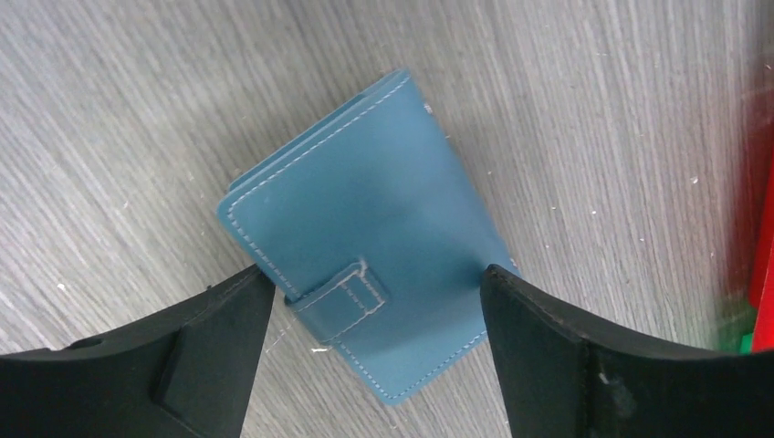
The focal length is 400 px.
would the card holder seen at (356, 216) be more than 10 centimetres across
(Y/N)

N

